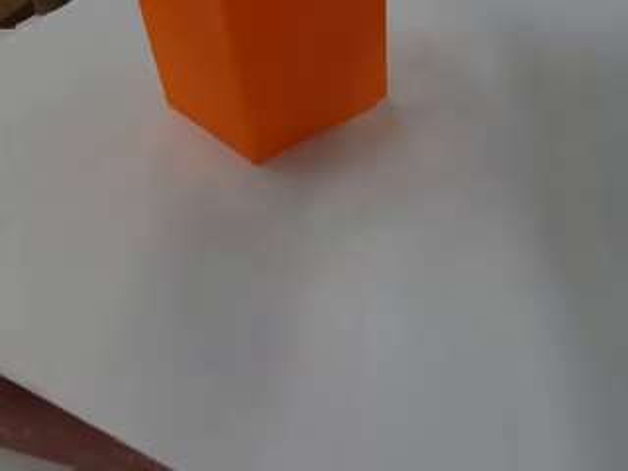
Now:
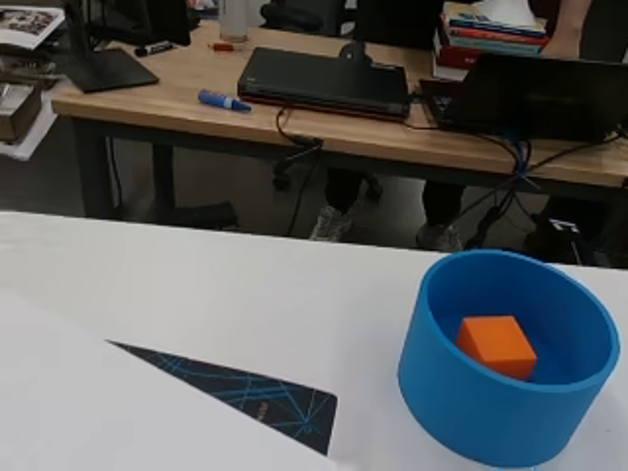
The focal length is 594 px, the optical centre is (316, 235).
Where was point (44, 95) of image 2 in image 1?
out of view
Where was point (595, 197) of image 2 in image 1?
out of view
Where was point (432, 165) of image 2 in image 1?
out of view
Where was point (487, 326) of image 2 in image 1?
out of view
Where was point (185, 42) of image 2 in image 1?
out of view
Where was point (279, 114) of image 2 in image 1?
out of view
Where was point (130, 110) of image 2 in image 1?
out of view
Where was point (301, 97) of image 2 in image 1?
out of view
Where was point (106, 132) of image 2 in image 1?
out of view
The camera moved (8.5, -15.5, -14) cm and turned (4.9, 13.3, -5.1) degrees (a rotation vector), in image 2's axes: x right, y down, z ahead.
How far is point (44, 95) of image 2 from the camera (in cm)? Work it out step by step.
In image 1: out of view, so can't triangulate
Depth ≈ 158.5 cm
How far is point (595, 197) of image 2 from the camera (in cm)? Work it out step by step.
In image 1: out of view, so can't triangulate
Depth ≈ 124.8 cm
